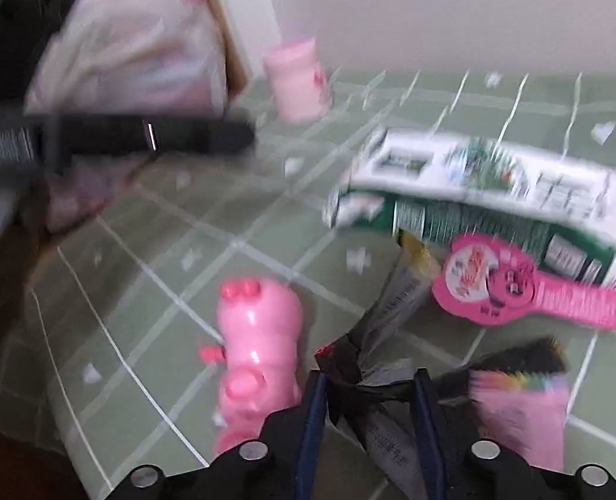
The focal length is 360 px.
Q: Report the depth value at the spot at column 67, row 279. Measure in millimeters.
A: About 273mm.
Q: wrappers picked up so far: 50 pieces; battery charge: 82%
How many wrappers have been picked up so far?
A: So far, 50 pieces have been picked up.
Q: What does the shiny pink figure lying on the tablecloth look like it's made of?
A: Smooth, glossy plastic
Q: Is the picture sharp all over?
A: No, it's rather soft overall, and the dark object at the upper left is especially blurry.
Q: depth of the pink toy pig at column 260, row 355
Measure in millimeters.
A: About 137mm.
Q: Which is farther away in this picture, the spot at column 421, row 406 or the pink round-headed wrapper at column 514, row 289?
A: The pink round-headed wrapper at column 514, row 289.
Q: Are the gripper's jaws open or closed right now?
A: The gripper is open, with a gap between its two dark fingers.
